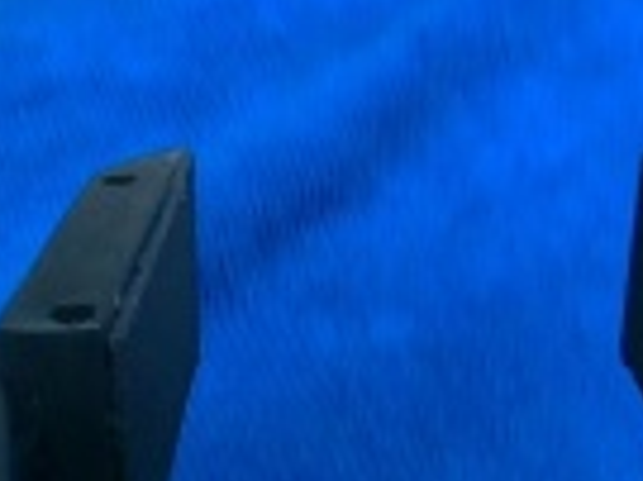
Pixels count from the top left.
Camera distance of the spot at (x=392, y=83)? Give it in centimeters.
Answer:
19.9 centimeters.
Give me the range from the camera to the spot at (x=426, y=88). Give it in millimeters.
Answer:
Roughly 200 millimeters from the viewpoint.
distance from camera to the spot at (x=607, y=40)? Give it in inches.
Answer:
Maybe 8.4 inches.
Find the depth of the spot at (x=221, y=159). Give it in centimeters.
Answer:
18.4 centimeters.
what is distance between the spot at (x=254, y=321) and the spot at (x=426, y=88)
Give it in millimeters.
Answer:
I get 61 millimeters.
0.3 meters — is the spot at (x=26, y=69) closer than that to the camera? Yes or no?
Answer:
yes
